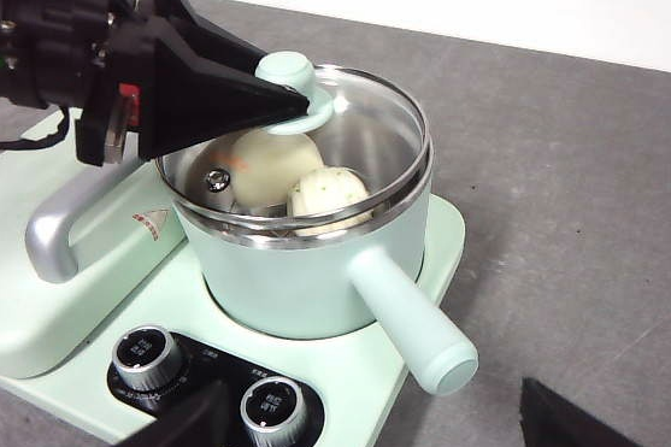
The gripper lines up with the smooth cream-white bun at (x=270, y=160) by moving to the left.
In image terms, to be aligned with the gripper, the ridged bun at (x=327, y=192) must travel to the right.
